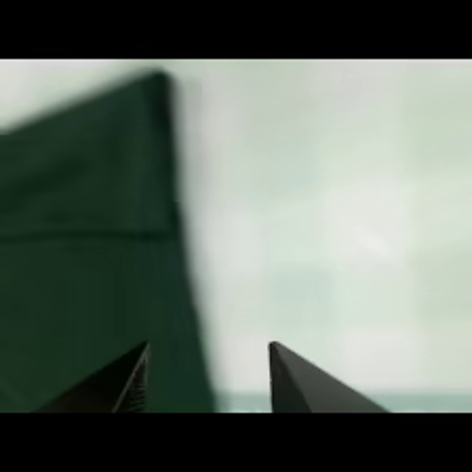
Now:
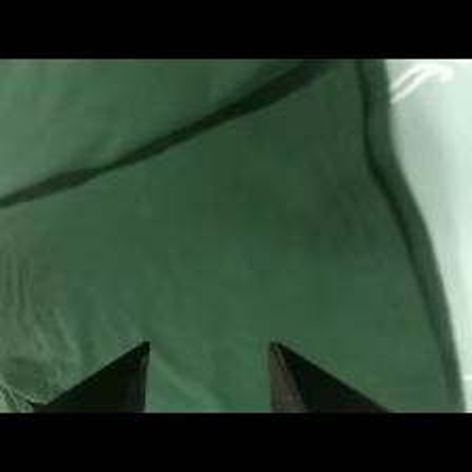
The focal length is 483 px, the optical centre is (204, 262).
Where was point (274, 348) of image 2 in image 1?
on the gripper
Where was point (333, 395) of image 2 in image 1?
on the gripper
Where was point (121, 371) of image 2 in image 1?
on the gripper
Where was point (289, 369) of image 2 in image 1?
on the gripper
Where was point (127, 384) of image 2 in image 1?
on the gripper
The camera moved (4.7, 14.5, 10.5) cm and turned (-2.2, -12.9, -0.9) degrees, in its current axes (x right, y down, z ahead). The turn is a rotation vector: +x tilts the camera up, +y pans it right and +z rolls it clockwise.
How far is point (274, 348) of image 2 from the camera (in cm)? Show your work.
Match in image 1: it moves with the camera, so can't triangulate
Depth ~ 18.7 cm
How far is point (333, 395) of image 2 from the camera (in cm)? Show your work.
Match in image 1: it moves with the camera, so can't triangulate
Depth ~ 14.2 cm
